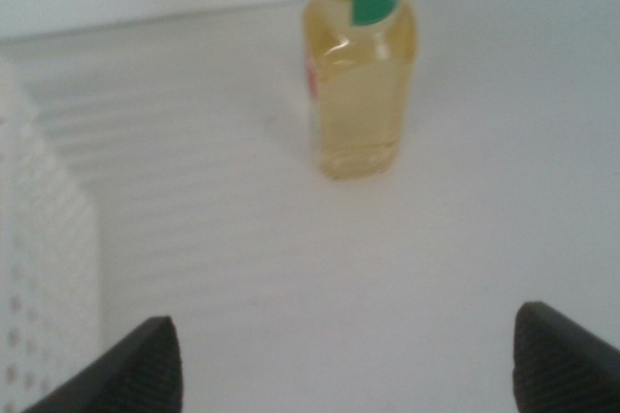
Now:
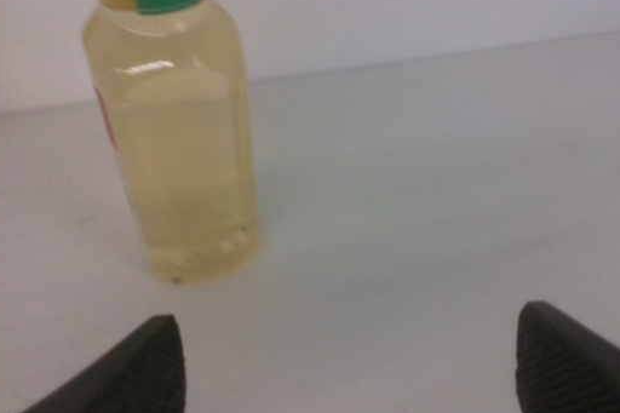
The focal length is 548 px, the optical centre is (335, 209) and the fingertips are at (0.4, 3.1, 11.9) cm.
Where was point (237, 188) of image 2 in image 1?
[390, 122]
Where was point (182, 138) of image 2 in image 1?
[361, 97]
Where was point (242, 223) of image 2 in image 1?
[387, 141]
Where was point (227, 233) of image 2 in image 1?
[375, 148]
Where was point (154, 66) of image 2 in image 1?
[355, 59]
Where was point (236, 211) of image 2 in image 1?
[385, 134]
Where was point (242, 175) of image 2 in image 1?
[394, 115]
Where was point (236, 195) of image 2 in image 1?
[387, 125]
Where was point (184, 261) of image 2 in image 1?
[343, 166]
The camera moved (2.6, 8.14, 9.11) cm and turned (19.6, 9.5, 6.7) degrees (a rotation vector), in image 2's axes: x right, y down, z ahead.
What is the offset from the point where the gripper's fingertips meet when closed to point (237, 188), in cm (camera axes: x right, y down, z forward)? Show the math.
Same point in image 1: (390, 122)
Lens distortion: small
With the camera's turn undone = (390, 122) rotated by (-19.6, -9.5, -6.7) degrees = (299, 311)
Disparity in y = 311 - 188 = 123 px
Pixels from centre = 311 - 209 = 102 px
Depth = (focal length * move down - pixels from centre * move ahead) / disparity = (548 * 8.14 - 102 * 9.11) / 123 = (4460.72 - 929.22) / 123 = 3531.5 / 123 = 28.7 cm
Right of the camera = (x - centre x) * depth / focal length = (237 - 335) * 28.7 / 548 = -5.1 cm
Down from the camera = (y - centre y) * depth / focal length = (188 - 209) * 28.7 / 548 = -1.1 cm
From the fingertips = (right, down, depth) - fingertips = (-5.1, -1.1, 28.7) - (0.4, 3.1, 11.9) = (-5.5, -4.2, 16.8) cm
If I closed now, would that point be between the fingertips? no
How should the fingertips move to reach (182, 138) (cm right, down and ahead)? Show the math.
Same point in image 1: (361, 97)
Lens distortion: small
With the camera's turn undone = (361, 97) rotated by (-19.6, -9.5, -6.7) degrees = (267, 290)
Disparity in y = 290 - 138 = 152 px
Pixels from centre = 290 - 209 = 81 px
Depth = (focal length * move down - pixels from centre * move ahead) / disparity = (548 * 8.14 - 81 * 9.11) / 152 = (4460.72 - 737.91) / 152 = 3722.81 / 152 = 24.5 cm
Right of the camera = (x - centre x) * depth / focal length = (182 - 335) * 24.5 / 548 = -6.8 cm
Down from the camera = (y - centre y) * depth / focal length = (138 - 209) * 24.5 / 548 = -3.2 cm
From the fingertips = (right, down, depth) - fingertips = (-6.8, -3.2, 24.5) - (0.4, 3.1, 11.9) = (-7.2, -6.3, 12.6) cm
If I closed now, would that point be between the fingertips? no
